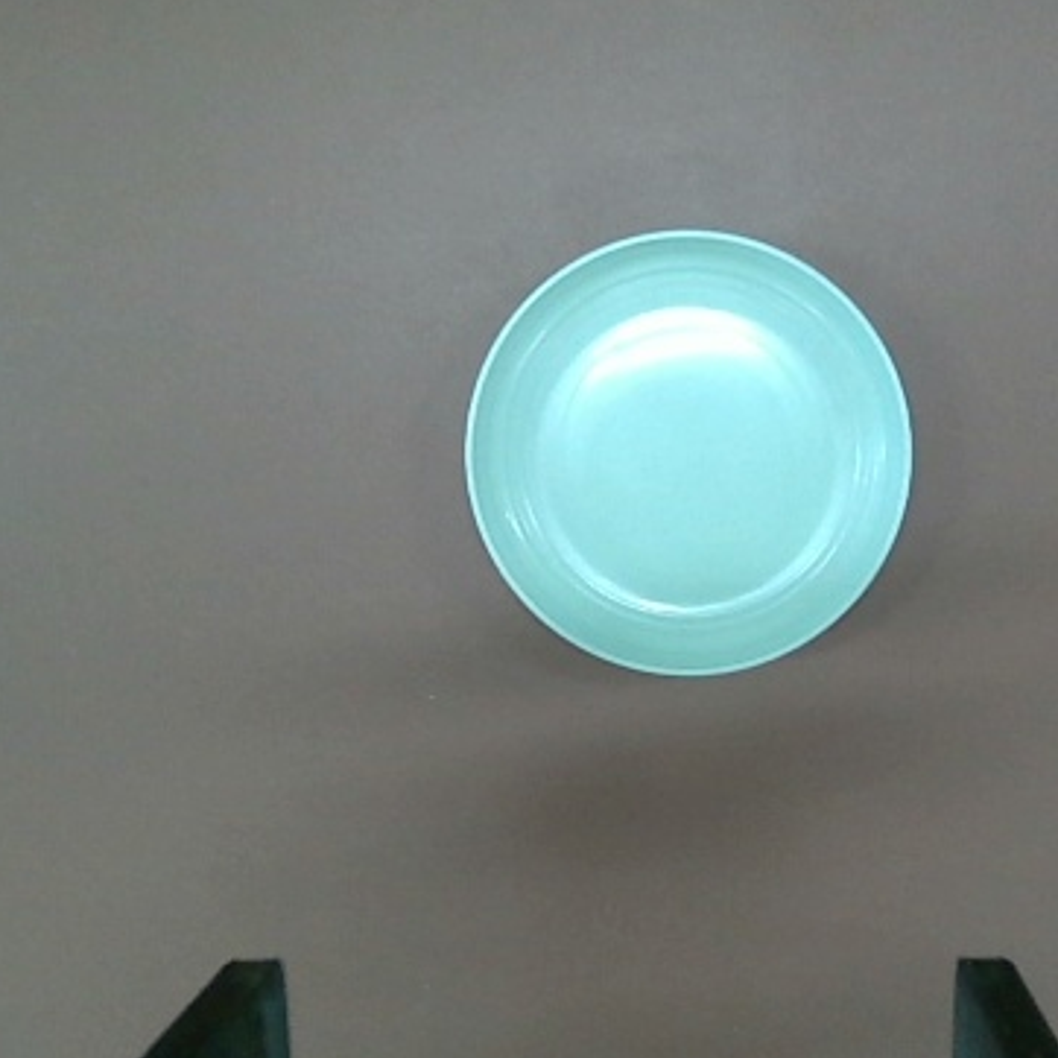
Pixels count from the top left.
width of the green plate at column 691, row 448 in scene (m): 0.195
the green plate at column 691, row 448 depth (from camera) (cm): 51.7
